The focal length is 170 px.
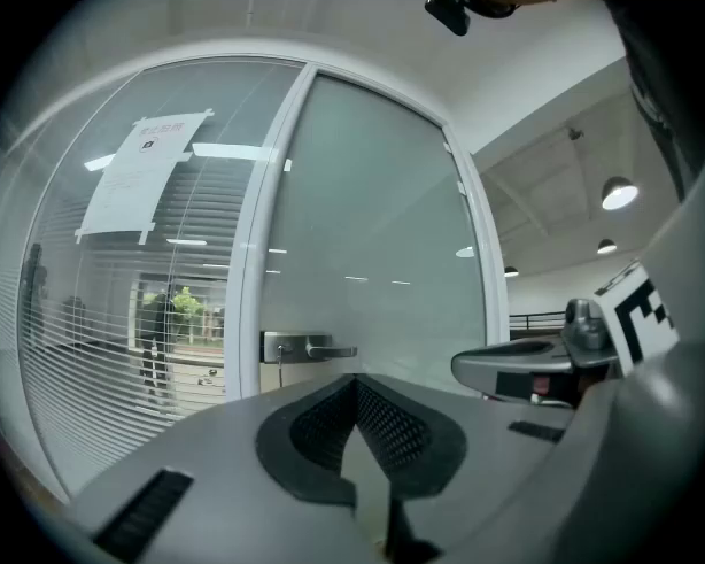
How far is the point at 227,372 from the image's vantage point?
27.1 centimetres

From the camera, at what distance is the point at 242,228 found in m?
0.303

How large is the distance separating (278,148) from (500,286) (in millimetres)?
872

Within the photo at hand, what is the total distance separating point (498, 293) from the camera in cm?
56.2

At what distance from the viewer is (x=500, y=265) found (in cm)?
58.7

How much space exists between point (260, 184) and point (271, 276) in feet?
0.683

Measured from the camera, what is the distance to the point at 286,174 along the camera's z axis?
412 millimetres

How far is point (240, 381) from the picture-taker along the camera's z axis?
275 mm

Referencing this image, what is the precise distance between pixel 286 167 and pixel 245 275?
0.328m

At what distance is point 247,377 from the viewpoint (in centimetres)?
28.0

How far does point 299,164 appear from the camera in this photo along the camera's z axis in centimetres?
43.1

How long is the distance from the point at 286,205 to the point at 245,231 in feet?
0.482

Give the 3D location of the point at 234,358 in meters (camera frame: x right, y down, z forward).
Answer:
(-0.226, 0.147, 0.277)

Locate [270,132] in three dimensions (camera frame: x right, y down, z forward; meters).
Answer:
(-0.212, -0.392, 0.346)
